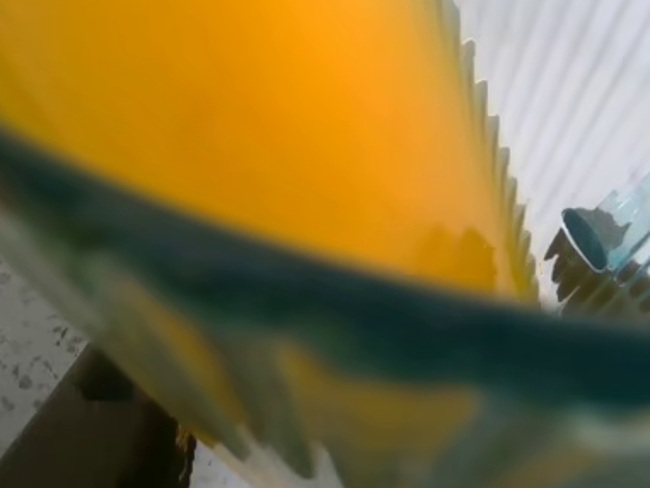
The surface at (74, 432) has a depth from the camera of 7.4 cm.
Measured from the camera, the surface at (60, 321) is 15.7 cm away.
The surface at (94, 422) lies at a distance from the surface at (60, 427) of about 0.4 cm.
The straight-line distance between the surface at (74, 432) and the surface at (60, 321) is 9.3 cm.
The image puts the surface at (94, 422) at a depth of 7.6 cm.
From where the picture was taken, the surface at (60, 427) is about 7.5 cm away.
